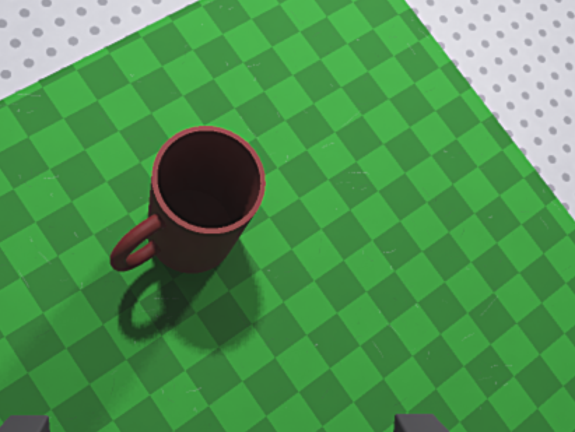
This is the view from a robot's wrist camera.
[request] how far between the mug at (200, 195) and pixel (340, 144)
[cm]
[reply] 12.5 cm
[request] Length of the straight line joining pixel (176, 174) and pixel (135, 104) in cm?
[reply] 9.1 cm
[request] Which would the camera see as farther away: pixel (553, 51) or the mug at (200, 195)?
[reply] Pixel (553, 51)
